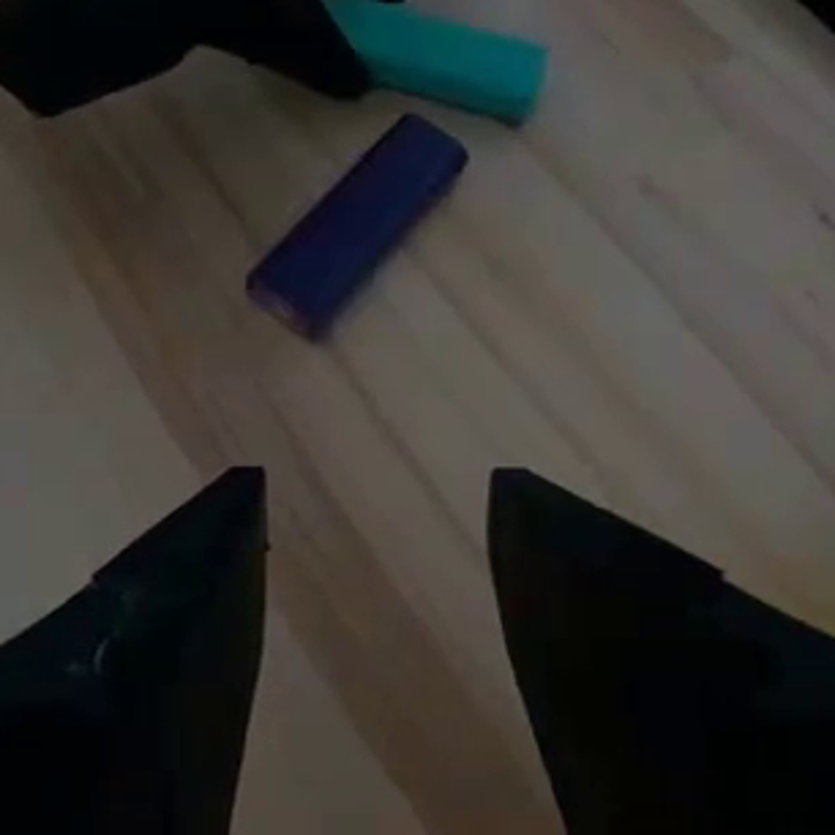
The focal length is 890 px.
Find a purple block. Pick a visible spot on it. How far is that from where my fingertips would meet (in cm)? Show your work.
Where the fingertips would meet: at (383, 501), depth ≈ 10.9 cm
Purple block: at (372, 208), depth ≈ 25.6 cm
Forward = object depth - fingertip depth = 25.6 - 10.9 = 14.7 cm
Right of the fingertips ≈ 1.1 cm
Down from the fingertips ≈ -5.9 cm
Straight-line distance = sqrt(forward^2 + right^2 + down^2) = sqrt(14.7^2 + 1.1^2 + (-5.9)^2) = 15.9 cm
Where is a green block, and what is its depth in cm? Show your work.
Pixel: (443, 61)
Opposite edges: (418, 93), (439, 20)
Apparent span = sqrt((439 - 418)^2 + (93 - 20)^2) = 76 px
Physical span ≈ 2.5 cm
Distance from the camera = focal length * physical span / apparent span = 890 * 2.5 / 76 = 29.3 cm
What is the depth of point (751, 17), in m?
0.31
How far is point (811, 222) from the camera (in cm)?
27.8
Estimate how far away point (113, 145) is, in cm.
27.4
